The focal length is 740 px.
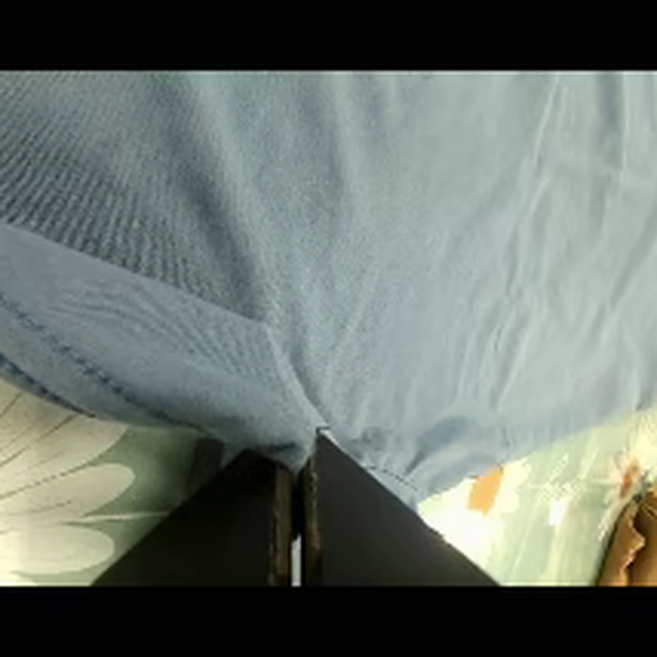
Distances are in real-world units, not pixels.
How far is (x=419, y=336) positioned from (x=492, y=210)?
0.068 m

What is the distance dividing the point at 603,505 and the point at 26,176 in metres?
0.568

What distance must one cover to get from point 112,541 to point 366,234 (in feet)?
0.435

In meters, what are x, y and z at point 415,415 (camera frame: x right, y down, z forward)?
(0.038, 0.038, 0.321)

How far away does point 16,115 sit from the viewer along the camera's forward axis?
6.15 inches

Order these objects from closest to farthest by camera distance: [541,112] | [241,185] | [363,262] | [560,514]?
[241,185] < [363,262] < [541,112] < [560,514]

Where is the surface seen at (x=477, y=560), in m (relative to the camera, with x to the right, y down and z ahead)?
(0.086, 0.134, 0.427)

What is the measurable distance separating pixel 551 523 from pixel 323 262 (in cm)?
34.9

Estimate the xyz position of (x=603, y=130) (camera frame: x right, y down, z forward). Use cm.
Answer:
(14.4, -10.4, 39.3)

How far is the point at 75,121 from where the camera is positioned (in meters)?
0.166

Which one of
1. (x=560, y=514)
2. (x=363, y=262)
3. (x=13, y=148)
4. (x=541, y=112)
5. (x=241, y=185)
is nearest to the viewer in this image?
(x=13, y=148)

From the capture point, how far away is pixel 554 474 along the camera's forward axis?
490 millimetres

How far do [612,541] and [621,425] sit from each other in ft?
0.479

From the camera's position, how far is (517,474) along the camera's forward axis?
1.437ft

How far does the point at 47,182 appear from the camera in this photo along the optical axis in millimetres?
164

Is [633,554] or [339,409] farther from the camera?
[633,554]

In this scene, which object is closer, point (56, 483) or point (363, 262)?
point (56, 483)

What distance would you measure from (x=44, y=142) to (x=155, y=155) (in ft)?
0.096

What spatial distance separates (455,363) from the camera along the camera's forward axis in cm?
33.9

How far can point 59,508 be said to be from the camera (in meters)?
0.191

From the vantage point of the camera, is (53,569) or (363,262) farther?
(363,262)

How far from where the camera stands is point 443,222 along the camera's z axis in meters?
0.301

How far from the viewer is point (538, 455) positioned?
0.457 metres
